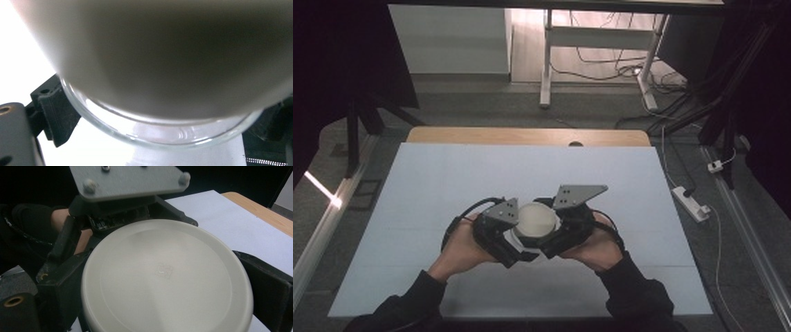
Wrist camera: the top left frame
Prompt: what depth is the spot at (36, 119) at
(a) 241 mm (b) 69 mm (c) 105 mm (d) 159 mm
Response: (b) 69 mm

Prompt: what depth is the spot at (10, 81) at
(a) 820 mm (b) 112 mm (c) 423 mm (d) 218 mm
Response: (d) 218 mm

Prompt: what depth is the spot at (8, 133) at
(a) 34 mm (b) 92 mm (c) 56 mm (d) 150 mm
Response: (c) 56 mm

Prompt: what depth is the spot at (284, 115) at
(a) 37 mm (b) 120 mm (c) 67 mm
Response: (c) 67 mm

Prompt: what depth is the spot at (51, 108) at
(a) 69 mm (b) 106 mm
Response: (a) 69 mm

